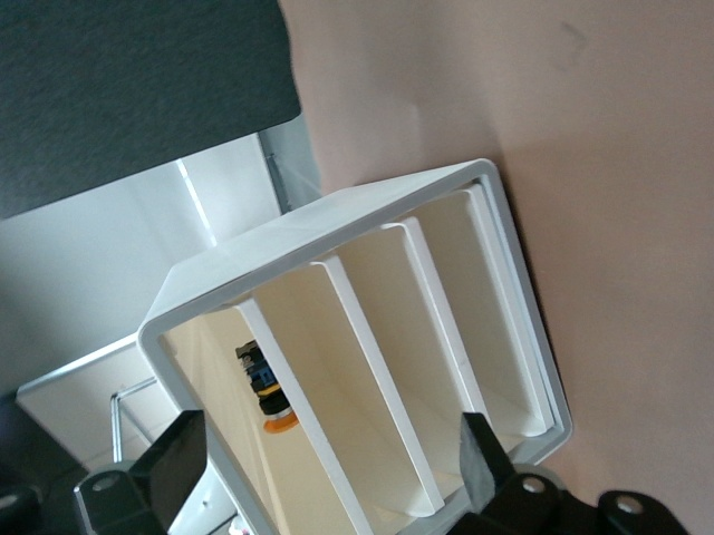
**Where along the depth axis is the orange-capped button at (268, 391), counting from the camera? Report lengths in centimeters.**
34.9

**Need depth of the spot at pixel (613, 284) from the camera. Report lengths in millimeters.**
300

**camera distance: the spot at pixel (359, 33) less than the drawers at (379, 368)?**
No

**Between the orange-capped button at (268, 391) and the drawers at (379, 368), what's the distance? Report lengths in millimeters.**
93

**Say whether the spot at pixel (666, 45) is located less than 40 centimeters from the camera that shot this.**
Yes

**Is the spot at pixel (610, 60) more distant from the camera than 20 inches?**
No

